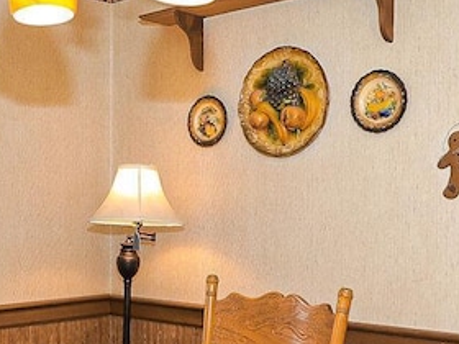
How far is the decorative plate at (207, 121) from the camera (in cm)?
346.9
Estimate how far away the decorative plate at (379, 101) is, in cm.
286.5
